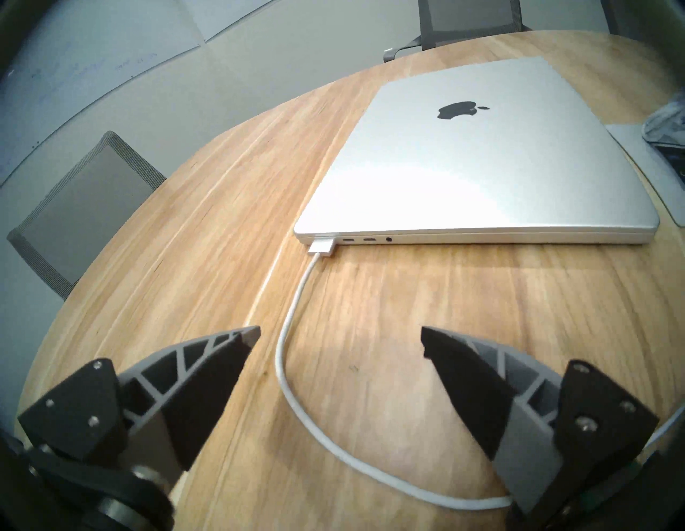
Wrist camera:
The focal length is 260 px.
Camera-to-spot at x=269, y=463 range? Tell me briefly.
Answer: The camera depth at the spot at x=269, y=463 is 4.2 inches.
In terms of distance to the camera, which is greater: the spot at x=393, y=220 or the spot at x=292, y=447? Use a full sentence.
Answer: For the spot at x=393, y=220 versus the spot at x=292, y=447, the deeper object is the spot at x=393, y=220.
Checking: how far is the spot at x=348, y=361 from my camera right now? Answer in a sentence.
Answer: The distance from the camera to the spot at x=348, y=361 comes out to 5.0 inches.
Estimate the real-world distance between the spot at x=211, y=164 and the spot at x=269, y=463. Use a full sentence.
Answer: The 3D distance between the spot at x=211, y=164 and the spot at x=269, y=463 comes to 20.8 inches.
